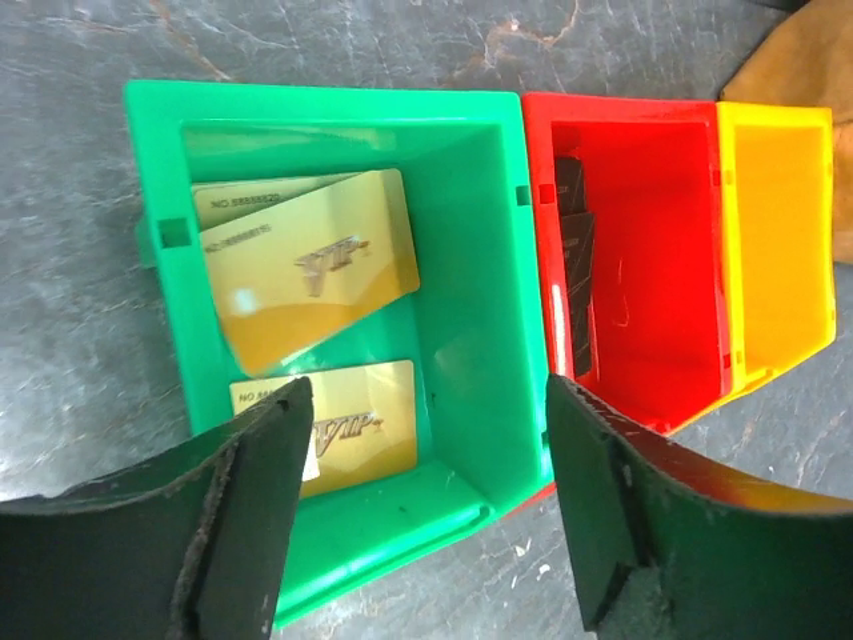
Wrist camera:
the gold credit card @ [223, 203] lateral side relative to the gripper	Left.
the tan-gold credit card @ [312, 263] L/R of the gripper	Left.
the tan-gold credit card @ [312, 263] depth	20.9 cm.
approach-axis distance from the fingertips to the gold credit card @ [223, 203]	7.5 cm.
